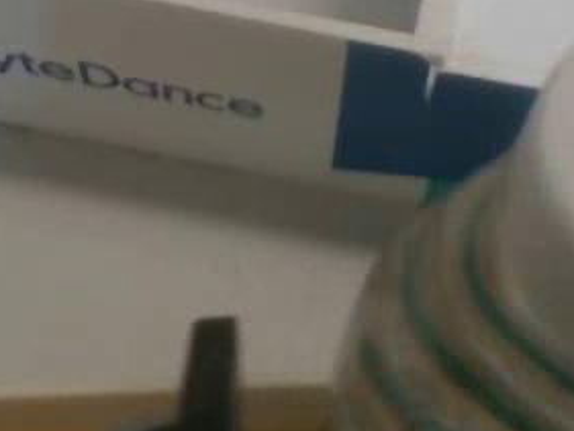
Operator: Quick one: depth of the spot at pixel x=262, y=252?
Robot: 0.308 meters from the camera.
Operator: Quick one: depth of the spot at pixel x=3, y=45?
Robot: 0.278 meters from the camera.
Operator: Quick one: depth of the spot at pixel x=33, y=172?
Robot: 0.314 meters from the camera.
Operator: Quick one: depth of the spot at pixel x=7, y=170?
Robot: 0.313 meters from the camera.
